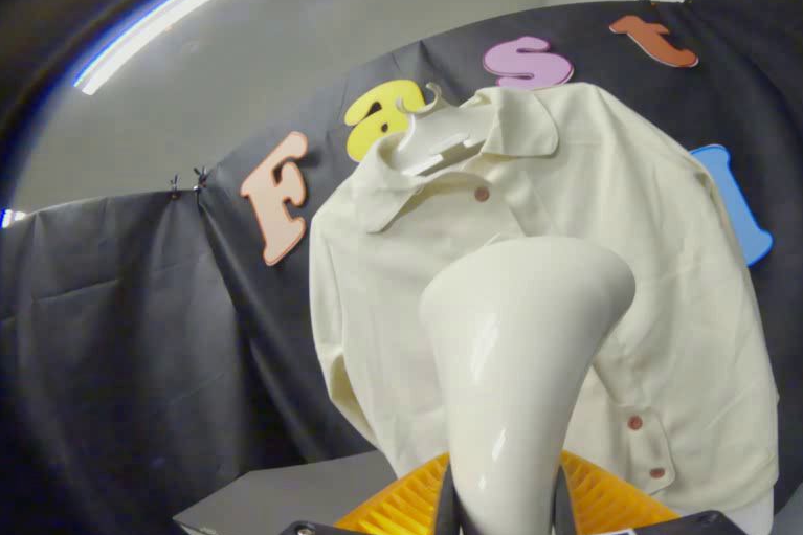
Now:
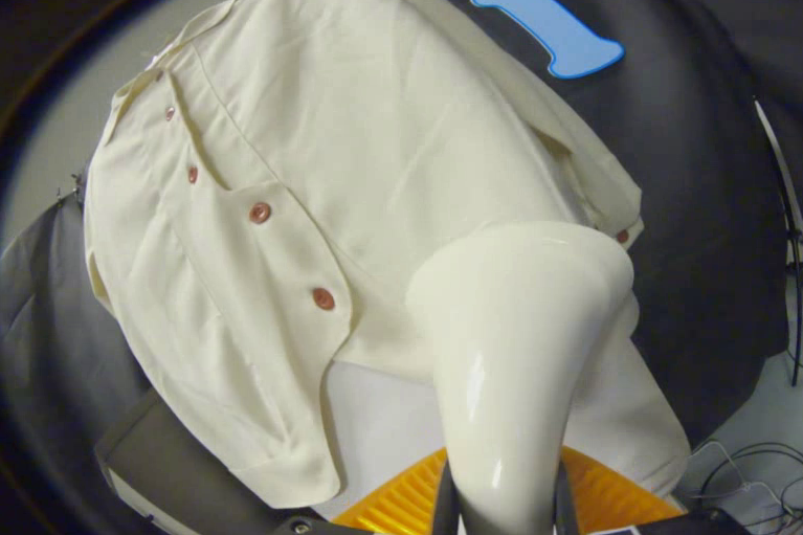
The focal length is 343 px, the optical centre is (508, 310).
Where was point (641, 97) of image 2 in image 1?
[777, 290]
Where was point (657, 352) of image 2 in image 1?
hidden
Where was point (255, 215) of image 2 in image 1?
moved
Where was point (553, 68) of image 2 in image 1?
hidden
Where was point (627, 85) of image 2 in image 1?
[770, 277]
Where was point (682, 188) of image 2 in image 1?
[785, 357]
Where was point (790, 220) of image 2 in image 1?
out of view
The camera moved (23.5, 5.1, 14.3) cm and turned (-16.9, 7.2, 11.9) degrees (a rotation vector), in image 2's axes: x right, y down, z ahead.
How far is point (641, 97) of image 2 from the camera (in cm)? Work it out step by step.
Same point in image 1: (777, 290)
Lens distortion: too large to triangulate
Depth ≈ 41.0 cm
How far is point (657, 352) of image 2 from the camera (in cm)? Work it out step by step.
Same point in image 1: hidden, so can't triangulate
Depth ≈ 56.4 cm
